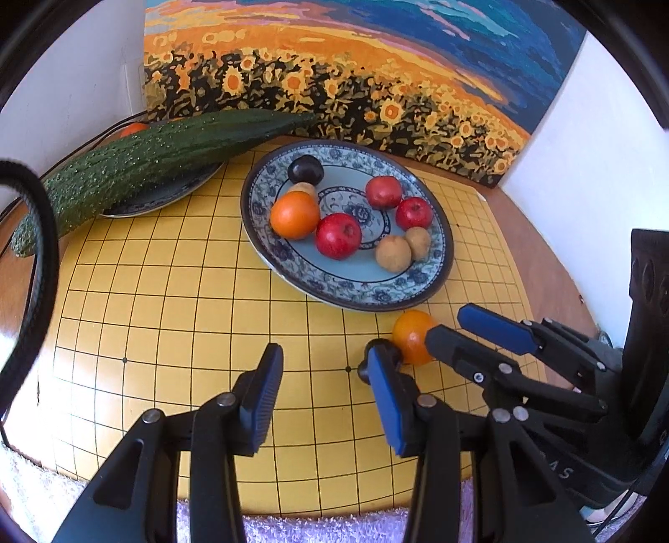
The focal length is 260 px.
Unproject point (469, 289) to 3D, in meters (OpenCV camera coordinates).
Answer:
(0.133, 0.004, 0.205)

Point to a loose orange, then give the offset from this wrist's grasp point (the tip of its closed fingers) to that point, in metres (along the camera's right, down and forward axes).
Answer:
[412,336], offset (0.052, -0.004, 0.011)

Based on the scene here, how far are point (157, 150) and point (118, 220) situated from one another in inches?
2.74

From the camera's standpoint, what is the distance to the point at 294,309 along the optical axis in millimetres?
160

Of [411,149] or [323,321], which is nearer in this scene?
[323,321]

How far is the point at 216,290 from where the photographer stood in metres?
0.153

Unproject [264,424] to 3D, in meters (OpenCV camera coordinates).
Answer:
(-0.020, 0.047, 0.075)

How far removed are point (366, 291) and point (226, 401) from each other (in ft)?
0.380

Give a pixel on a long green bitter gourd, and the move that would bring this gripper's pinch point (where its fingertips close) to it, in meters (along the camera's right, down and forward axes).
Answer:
[146, 163], offset (-0.121, -0.118, 0.000)

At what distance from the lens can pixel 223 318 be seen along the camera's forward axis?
147mm

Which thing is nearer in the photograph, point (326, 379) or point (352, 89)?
point (326, 379)

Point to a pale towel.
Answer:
(293, 526)

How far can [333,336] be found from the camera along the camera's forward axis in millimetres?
158

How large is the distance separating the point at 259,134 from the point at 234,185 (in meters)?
0.048

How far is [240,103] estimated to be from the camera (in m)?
0.208

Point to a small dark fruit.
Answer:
[381, 342]

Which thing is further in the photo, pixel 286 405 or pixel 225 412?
pixel 286 405

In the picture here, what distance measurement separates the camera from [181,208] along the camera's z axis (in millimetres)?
174

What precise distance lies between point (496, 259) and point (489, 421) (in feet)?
0.774

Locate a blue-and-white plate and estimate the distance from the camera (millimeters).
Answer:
[347, 299], 155 millimeters

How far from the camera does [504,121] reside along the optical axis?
21.9cm

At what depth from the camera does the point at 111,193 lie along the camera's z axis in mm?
124
